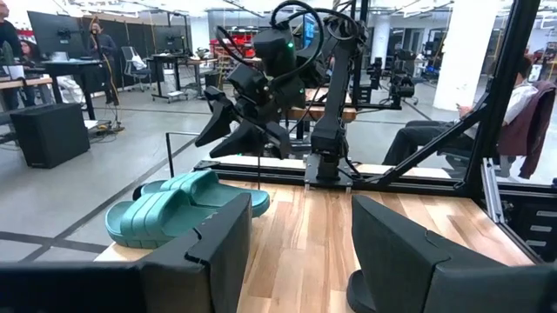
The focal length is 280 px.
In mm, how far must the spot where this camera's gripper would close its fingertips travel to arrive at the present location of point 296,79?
404

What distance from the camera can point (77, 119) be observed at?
10.707 ft

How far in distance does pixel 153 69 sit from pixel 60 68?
2.131m

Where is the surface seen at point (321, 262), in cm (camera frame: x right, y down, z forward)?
(7.5, 18.9, 51.6)

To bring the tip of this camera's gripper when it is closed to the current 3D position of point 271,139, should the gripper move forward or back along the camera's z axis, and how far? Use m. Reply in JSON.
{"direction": "forward", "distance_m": 0.367}

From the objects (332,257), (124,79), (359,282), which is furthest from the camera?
(124,79)

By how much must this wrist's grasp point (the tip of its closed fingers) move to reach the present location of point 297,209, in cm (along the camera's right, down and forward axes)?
(3.1, 10.4, 57.2)

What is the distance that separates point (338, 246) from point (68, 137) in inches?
143.83

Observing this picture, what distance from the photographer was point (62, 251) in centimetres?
182.9

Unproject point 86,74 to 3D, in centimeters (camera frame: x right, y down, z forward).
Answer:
(-268.3, -117.4, 386.5)

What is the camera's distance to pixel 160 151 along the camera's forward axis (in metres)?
3.552

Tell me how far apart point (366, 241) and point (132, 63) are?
19.351 ft

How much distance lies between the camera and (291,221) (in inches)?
25.12

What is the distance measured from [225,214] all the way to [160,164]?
11.041 feet

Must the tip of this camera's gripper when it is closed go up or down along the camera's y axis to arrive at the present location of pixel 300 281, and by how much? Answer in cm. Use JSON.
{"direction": "down", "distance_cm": 18.7}

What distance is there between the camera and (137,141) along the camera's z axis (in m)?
3.895

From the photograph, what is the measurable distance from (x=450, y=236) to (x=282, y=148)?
42.0cm

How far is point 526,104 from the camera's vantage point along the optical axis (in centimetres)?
196.2

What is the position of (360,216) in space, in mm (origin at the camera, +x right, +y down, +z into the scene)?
(27, 19, 94)

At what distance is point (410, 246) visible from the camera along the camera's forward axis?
66mm

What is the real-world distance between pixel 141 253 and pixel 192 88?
6024mm

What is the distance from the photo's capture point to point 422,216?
665 mm

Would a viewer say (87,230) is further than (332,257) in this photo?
Yes

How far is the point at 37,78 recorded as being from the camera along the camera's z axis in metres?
3.173

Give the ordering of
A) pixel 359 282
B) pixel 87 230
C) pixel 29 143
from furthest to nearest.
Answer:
pixel 29 143, pixel 87 230, pixel 359 282

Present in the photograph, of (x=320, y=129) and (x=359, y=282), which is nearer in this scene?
(x=359, y=282)

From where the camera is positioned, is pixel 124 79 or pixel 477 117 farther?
pixel 124 79
